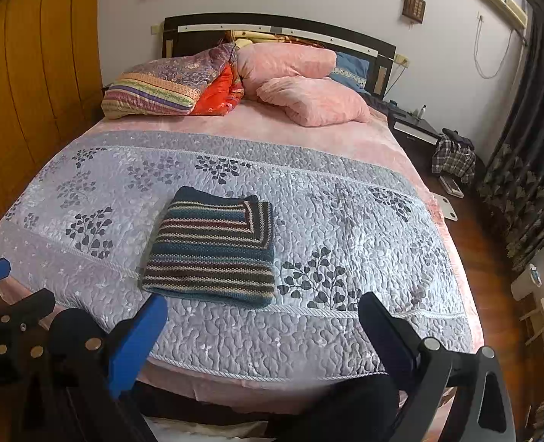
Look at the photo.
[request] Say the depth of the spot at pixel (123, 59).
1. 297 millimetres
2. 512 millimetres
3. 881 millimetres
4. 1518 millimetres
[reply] 4
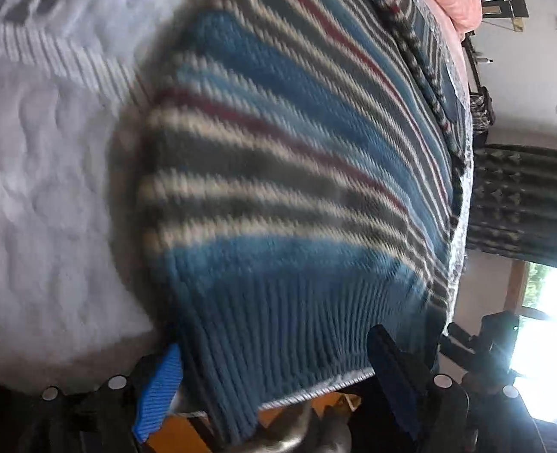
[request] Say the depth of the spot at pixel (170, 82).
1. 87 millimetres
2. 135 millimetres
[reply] 1
